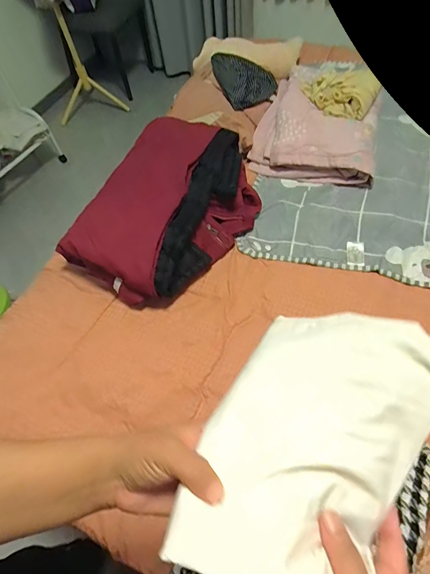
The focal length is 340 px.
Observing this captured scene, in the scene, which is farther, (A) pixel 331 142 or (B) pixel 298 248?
(A) pixel 331 142

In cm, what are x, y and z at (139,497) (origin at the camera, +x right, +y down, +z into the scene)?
(-6.2, 17.3, 28.3)

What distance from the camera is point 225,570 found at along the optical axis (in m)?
0.22

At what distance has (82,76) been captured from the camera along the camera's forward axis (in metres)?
2.11

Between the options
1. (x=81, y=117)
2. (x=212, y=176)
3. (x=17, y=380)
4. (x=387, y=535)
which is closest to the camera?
(x=387, y=535)

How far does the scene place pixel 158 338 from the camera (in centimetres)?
79.5

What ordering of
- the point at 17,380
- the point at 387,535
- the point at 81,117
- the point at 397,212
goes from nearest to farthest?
the point at 387,535 < the point at 17,380 < the point at 397,212 < the point at 81,117

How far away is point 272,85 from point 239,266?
2.117 feet

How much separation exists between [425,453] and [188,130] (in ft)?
3.00

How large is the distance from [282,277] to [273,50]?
1028 mm

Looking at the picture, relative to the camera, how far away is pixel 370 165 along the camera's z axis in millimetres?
971

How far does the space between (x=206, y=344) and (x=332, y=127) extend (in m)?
0.73

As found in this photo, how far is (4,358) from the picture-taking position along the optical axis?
31.02 inches

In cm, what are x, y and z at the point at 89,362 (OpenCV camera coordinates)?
(-28.2, 17.0, 77.6)

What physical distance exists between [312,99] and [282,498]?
112.4 centimetres

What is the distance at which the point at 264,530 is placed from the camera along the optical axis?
23.6 cm

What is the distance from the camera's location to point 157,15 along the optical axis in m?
2.07

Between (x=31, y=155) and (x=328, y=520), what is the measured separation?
83.24 inches

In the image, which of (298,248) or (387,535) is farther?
(298,248)

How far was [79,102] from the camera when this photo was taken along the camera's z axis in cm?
228.2

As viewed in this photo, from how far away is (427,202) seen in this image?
97.2 cm

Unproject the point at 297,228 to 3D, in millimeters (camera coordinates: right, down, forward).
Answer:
(223, -158, 931)
